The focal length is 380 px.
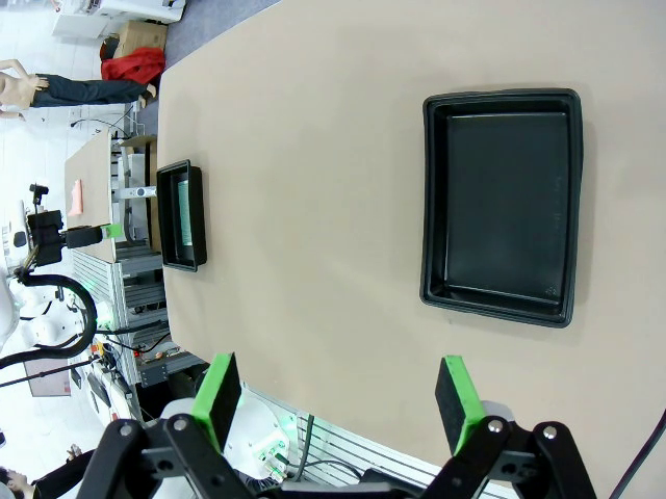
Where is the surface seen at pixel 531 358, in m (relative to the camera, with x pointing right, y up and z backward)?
(0.184, -0.092, -0.304)

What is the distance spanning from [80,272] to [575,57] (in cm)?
241.4

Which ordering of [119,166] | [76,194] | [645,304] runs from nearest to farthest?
[645,304] < [76,194] < [119,166]

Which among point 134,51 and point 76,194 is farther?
point 134,51

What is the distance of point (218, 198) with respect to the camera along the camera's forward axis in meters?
0.576

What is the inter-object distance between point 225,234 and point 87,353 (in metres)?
1.911

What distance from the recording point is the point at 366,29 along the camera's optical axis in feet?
1.194

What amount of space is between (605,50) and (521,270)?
8.50 inches

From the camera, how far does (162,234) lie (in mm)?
666

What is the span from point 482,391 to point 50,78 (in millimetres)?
2952

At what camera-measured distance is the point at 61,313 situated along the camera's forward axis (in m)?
1.360

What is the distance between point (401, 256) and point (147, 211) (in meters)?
1.902

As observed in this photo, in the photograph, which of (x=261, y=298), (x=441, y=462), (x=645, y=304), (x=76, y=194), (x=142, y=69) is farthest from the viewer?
(x=142, y=69)

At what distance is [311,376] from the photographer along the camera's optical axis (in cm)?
49.4

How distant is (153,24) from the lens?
2.180m

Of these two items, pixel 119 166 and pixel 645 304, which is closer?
pixel 645 304

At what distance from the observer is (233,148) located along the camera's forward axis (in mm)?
536

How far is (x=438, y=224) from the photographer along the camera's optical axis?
0.330 meters

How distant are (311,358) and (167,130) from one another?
0.533 meters

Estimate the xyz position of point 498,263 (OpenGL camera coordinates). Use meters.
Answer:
(0.150, -0.004, -0.315)

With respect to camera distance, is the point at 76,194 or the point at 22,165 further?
the point at 22,165

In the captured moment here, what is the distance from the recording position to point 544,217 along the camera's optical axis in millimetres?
282

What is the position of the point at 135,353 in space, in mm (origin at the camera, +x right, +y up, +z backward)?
(-1021, -489, -1695)
